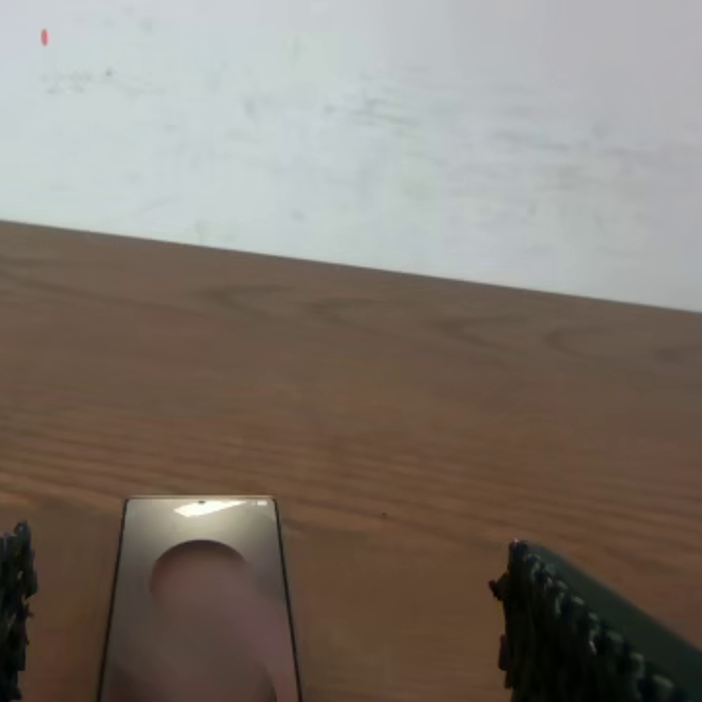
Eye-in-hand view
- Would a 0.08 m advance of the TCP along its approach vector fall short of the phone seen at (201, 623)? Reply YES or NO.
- YES
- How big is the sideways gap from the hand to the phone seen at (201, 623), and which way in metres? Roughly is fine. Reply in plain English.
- The side offset from the fingertips to the phone seen at (201, 623) works out to 0.03 m left.
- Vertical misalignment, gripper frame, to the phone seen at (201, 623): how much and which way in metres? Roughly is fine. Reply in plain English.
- In the end effector frame, the vertical misalignment between the approach axis and the phone seen at (201, 623) is 0.15 m down.
